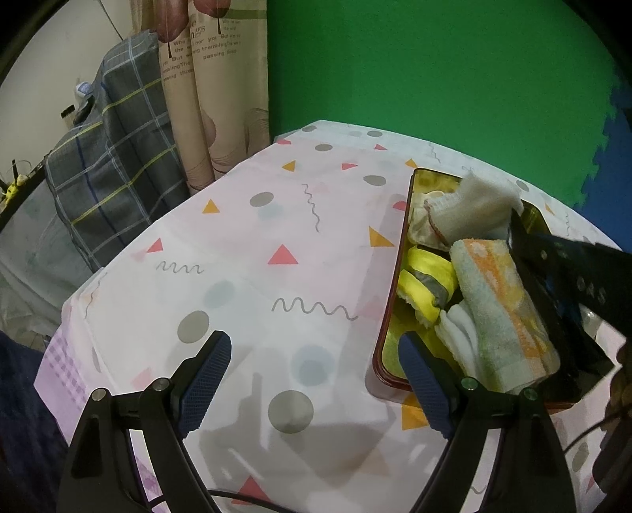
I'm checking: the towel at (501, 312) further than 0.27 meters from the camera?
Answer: Nope.
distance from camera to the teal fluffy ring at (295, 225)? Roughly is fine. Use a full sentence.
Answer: I can't see the teal fluffy ring here.
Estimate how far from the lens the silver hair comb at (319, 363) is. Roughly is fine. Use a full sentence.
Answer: I don't see a silver hair comb.
